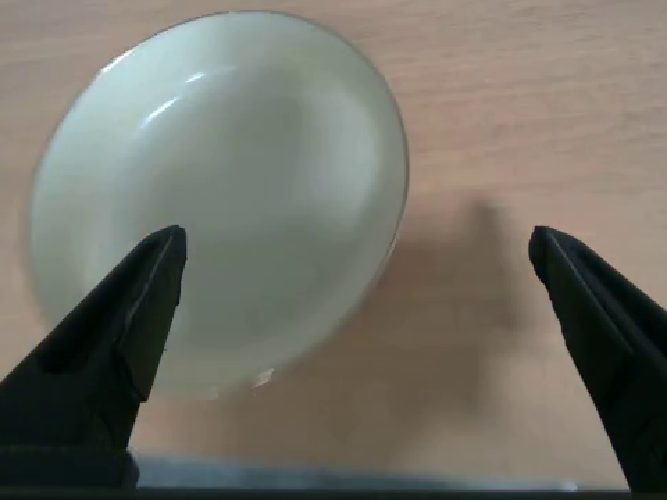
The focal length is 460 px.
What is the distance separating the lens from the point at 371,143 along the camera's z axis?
0.189 m

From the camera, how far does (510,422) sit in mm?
154

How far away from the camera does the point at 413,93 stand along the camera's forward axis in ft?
0.699

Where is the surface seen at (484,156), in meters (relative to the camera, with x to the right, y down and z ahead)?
(0.064, -0.040, 0.193)

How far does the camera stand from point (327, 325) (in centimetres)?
17.4

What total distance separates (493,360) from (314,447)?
72mm

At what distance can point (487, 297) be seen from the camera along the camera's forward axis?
0.560 feet

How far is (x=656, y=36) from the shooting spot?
19.7cm

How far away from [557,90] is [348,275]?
12.3 cm

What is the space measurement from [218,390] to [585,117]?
184 millimetres

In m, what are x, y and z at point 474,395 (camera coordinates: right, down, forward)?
(0.050, 0.051, 0.159)

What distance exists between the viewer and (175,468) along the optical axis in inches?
6.74

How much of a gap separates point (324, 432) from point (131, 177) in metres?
0.145

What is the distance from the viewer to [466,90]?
208 mm

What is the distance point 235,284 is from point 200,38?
4.39 inches

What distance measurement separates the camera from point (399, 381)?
0.166 m

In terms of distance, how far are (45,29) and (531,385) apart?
1.160 ft

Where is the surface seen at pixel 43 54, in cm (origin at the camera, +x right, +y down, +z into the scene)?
(-18.6, -12.6, 28.7)
